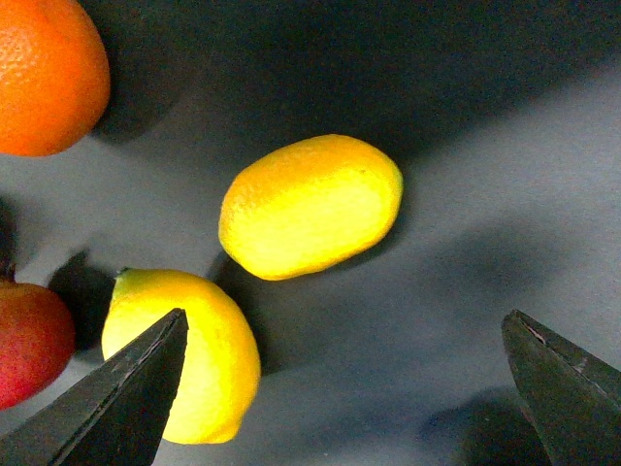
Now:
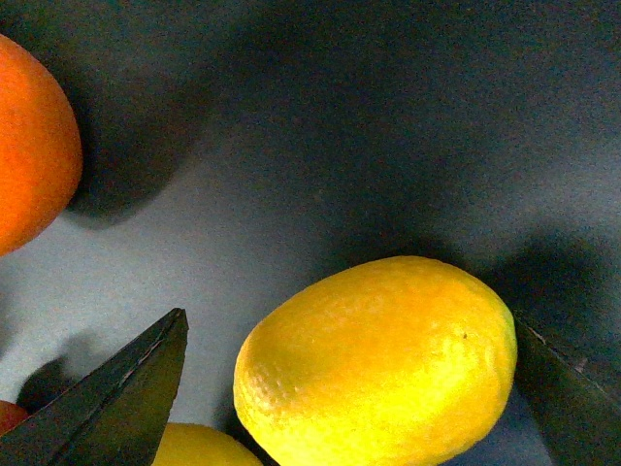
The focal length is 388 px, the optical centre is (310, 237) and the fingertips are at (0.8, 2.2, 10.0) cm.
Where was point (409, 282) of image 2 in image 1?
[336, 141]
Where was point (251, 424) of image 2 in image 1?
[227, 236]
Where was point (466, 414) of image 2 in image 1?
[360, 214]
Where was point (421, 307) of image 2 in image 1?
[339, 153]
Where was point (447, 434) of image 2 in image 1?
[348, 225]
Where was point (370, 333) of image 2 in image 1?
[307, 164]
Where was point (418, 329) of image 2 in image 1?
[335, 163]
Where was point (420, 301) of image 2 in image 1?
[340, 150]
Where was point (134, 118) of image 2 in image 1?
[151, 55]
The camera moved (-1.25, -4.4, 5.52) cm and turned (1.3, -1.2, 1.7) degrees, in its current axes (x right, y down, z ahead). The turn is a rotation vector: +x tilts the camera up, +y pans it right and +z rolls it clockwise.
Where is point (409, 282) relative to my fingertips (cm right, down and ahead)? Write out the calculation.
Same point in image 1: (336, 141)
Lens distortion: small
Corrected for the turn = (336, 141) rotated by (-1.3, 1.2, -1.7) degrees = (341, 149)
Parallax in y = 149 - 282 = -133 px
Pixels from centre = 149 - 237 = -88 px
Depth = (focal length · move down - pixels from centre · move ahead) / parallax = (388 · (-4.4) - (-88) · 5.52) / (-133) = (-1707.2 - (-485.76)) / (-133) = -1221.44 / (-133) = 9.2 cm
Right of the camera = (x - centre x) · depth / focal length = (409 - 310) · 9.2 / 388 = 2.3 cm
Down from the camera = (y - centre y) · depth / focal length = (282 - 237) · 9.2 / 388 = 1.1 cm
Offset = (right, down, depth) - fingertips = (2.3, 1.1, 9.2) - (0.8, 2.2, 10.0) = (1.5, -1.1, -0.8) cm
Would the fingertips close on that exact spot? maybe
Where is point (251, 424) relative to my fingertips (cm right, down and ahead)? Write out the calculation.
Same point in image 1: (227, 236)
Lens distortion: small
Corrected for the turn = (227, 236) rotated by (-1.3, 1.2, -1.7) degrees = (236, 247)
Parallax in y = 247 - 424 = -177 px
Pixels from centre = 247 - 237 = 10 px
Depth = (focal length · move down - pixels from centre · move ahead) / parallax = (388 · (-4.4) - 10 · 5.52) / (-177) = (-1707.2 - 55.2) / (-177) = -1762.4 / (-177) = 10.0 cm
Right of the camera = (x - centre x) · depth / focal length = (251 - 310) · 10.0 / 388 = -1.5 cm
Down from the camera = (y - centre y) · depth / focal length = (424 - 237) · 10.0 / 388 = 4.8 cm
Offset = (right, down, depth) - fingertips = (-1.5, 4.8, 10.0) - (0.8, 2.2, 10.0) = (-2.3, 2.6, 0.0) cm
Would the fingertips close on that exact spot? no
